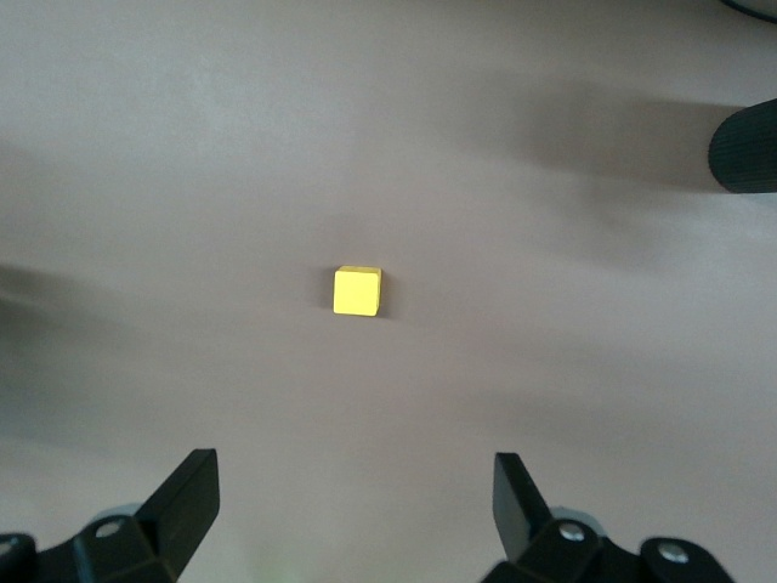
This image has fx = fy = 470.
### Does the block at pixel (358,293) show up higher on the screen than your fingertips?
yes

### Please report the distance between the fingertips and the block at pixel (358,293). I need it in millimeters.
379 mm

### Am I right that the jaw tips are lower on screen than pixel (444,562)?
no

